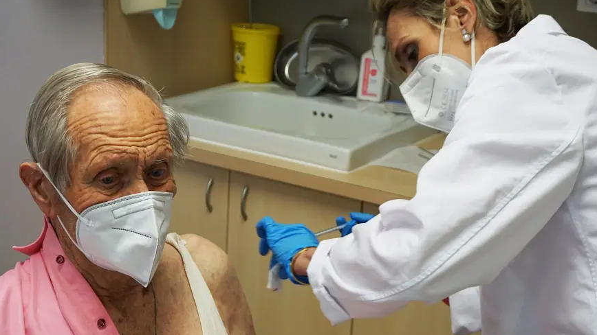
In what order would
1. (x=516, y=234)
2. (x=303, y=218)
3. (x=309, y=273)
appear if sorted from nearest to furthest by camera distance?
(x=516, y=234) → (x=309, y=273) → (x=303, y=218)

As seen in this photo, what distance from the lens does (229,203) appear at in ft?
7.42

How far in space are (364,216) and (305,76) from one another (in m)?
1.23

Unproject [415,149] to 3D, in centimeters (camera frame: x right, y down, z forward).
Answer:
(40, -6, 231)

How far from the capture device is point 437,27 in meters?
1.33

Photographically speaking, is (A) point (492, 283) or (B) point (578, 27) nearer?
(A) point (492, 283)

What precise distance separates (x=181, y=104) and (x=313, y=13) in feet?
2.24

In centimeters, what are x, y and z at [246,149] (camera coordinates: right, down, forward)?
(-17, -6, 223)

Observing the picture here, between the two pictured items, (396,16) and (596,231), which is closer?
(596,231)

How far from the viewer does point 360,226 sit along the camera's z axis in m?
1.17

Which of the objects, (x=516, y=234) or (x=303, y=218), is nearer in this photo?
(x=516, y=234)

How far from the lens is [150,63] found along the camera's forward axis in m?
2.47

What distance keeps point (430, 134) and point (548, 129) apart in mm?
1461

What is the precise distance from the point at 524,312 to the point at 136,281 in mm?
699

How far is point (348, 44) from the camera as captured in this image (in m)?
2.73

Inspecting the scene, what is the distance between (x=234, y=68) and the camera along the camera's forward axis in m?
2.90

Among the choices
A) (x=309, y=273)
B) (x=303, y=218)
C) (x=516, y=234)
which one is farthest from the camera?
(x=303, y=218)

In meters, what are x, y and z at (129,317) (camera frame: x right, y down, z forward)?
(-0.31, 0.28, 1.27)

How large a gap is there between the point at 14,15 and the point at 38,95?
99cm

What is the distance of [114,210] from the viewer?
116cm

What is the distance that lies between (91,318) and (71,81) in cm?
42

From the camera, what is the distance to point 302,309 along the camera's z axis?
7.25 ft

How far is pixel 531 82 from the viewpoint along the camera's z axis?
1.06m
